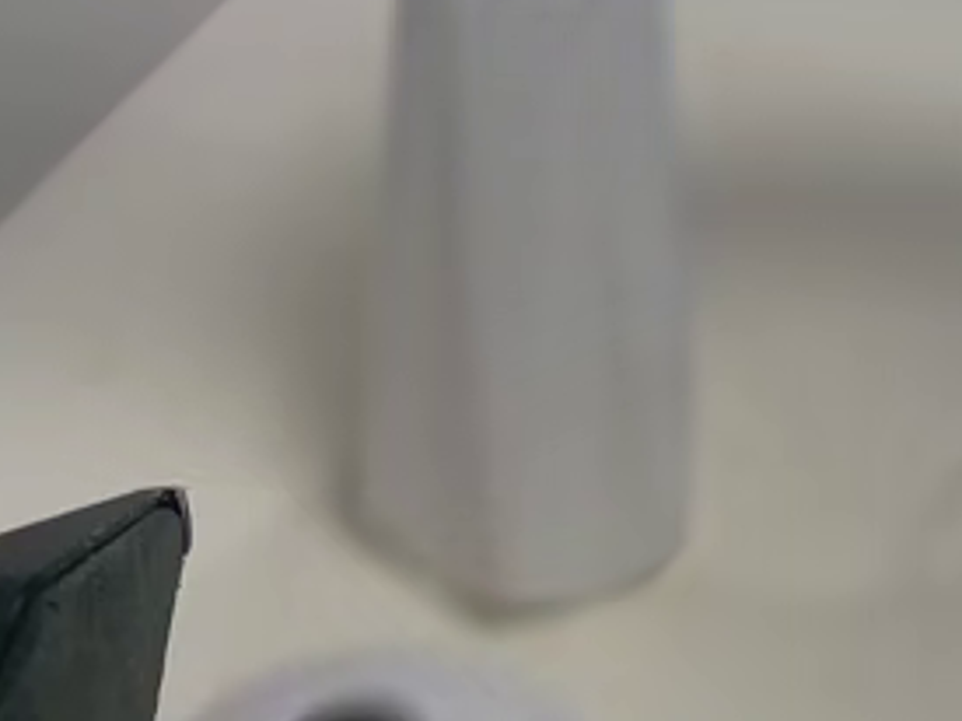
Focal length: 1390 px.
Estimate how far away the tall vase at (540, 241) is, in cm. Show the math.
Actual span: about 5.7 cm
Opposite edges: (378, 237), (682, 245)
Span in the image = sqrt((682 - 378)^2 + (245 - 237)^2) = 304 px
Depth = focal length * actual span / span in the image = 1390 * 5.7 / 304 = 26.1 cm
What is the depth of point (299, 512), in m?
0.321
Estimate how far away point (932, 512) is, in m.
0.317
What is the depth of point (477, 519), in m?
0.276
